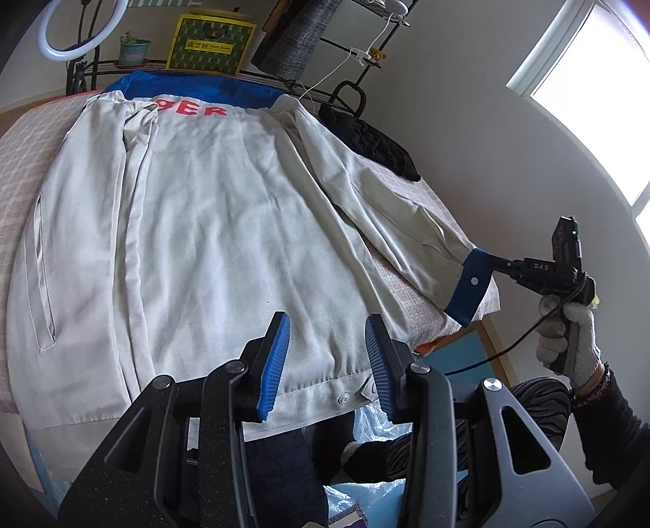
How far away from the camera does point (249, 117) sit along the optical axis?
1.354 feet

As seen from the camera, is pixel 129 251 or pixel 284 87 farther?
pixel 284 87

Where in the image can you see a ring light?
(81, 29)

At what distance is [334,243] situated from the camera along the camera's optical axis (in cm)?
29.9

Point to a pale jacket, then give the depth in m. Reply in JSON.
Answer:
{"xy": [211, 227], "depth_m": 0.237}

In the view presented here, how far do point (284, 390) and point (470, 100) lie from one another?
137.1 centimetres

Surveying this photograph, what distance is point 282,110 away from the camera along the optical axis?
0.439 metres

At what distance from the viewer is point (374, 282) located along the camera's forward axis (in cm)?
28.5

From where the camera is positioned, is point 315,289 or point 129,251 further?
point 315,289

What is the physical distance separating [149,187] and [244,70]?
117.4 cm

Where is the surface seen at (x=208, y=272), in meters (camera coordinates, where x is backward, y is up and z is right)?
(-0.206, -0.013, -0.104)

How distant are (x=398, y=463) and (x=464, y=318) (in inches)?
9.95

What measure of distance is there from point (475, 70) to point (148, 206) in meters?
1.447

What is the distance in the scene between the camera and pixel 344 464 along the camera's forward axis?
335 mm

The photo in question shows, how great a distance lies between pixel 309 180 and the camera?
34.2cm

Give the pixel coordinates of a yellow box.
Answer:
[211, 46]

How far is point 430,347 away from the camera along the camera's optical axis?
0.661 metres

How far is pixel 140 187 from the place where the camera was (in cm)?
20.8

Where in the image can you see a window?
[601,94]

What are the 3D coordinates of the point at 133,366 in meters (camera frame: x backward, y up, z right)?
(-0.125, -0.077, -0.134)

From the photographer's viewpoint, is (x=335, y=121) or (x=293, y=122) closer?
(x=293, y=122)
